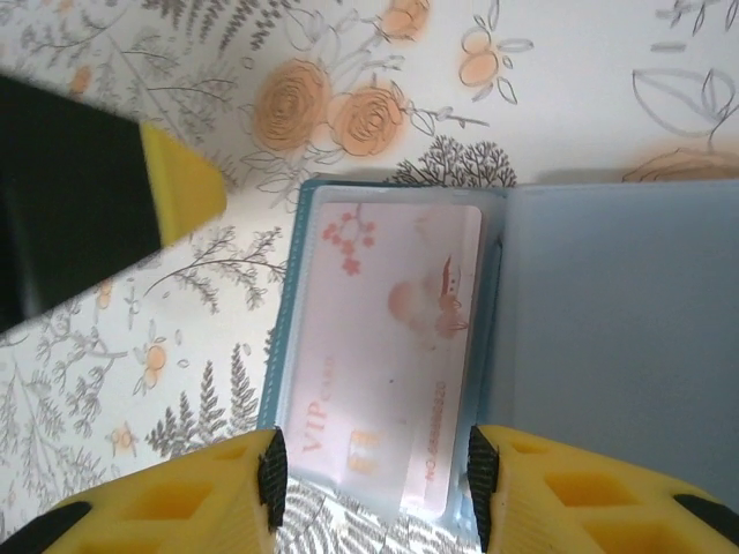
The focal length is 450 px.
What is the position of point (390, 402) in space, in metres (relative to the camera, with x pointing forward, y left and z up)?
(0.132, -0.005, -0.037)

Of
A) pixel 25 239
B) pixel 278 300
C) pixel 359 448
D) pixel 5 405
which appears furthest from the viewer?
pixel 5 405

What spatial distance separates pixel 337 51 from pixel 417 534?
17.6 centimetres

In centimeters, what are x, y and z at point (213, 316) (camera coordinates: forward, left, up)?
(19.4, 6.9, -1.7)

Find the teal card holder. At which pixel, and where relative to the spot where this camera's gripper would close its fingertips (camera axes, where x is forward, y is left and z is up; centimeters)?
(612,335), offset (1.7, -5.8, 2.1)

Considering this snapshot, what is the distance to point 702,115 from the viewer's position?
115 millimetres

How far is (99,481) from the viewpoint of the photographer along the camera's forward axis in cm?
22.1

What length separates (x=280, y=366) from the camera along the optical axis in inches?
6.42

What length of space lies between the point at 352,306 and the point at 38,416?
0.228m

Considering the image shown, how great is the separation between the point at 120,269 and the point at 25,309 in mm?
23

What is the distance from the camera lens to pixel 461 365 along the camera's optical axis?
12.5 cm

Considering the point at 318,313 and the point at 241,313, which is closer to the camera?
the point at 318,313

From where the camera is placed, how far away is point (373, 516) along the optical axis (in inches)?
5.80

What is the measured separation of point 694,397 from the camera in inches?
3.96

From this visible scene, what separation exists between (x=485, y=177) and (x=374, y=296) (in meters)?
0.051

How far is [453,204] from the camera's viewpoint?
0.130m

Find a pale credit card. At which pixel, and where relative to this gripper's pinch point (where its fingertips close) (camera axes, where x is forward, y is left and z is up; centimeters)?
(387, 346), offset (4.1, -0.3, 1.5)

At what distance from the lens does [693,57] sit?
117 mm

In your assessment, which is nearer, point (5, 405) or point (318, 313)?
point (318, 313)
